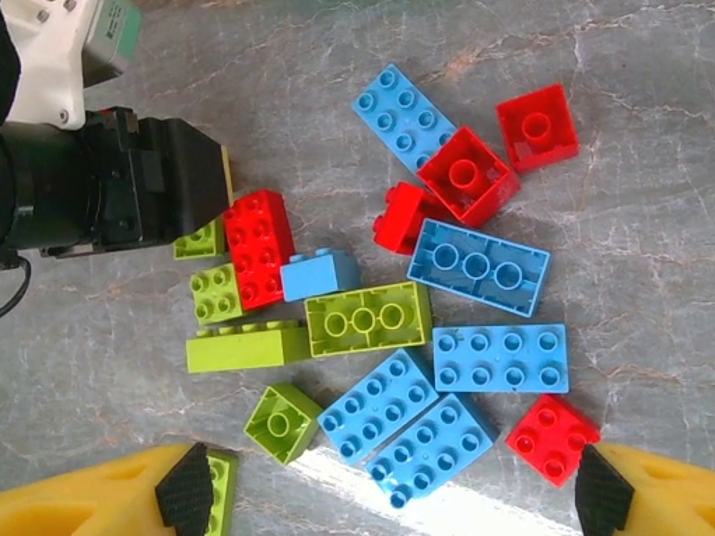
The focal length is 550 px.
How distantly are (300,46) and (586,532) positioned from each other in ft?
1.026

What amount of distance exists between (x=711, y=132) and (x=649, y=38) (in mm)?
55

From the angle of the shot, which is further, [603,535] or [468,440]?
[468,440]

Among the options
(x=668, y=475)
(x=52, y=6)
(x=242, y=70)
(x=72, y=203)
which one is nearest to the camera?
(x=668, y=475)

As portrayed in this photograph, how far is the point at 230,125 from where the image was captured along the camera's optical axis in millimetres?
353

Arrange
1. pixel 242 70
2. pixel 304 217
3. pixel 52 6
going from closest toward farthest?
pixel 52 6 → pixel 304 217 → pixel 242 70

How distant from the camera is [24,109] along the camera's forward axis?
0.261 m

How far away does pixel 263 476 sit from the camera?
330 millimetres

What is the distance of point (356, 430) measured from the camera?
0.287 m

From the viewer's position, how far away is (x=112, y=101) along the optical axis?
1.297 ft

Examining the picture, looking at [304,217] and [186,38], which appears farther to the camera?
[186,38]

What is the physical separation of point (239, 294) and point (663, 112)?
241 mm

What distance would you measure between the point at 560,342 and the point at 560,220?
62mm

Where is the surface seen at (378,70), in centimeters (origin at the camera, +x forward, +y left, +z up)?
(31.2, -1.2, 11.3)

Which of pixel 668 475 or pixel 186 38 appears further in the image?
pixel 186 38

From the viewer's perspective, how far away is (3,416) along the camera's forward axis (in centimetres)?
42.5

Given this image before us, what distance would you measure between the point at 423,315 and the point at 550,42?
0.155 metres

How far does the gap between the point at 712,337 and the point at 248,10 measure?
0.324 metres

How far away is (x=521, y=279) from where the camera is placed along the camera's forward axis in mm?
251

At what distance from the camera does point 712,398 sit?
237 mm

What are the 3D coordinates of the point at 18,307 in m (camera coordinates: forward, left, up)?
(0.424, 0.254, -0.029)

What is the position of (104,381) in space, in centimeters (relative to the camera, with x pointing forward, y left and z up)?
(38.5, 17.4, -7.8)

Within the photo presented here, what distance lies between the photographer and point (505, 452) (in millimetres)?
273
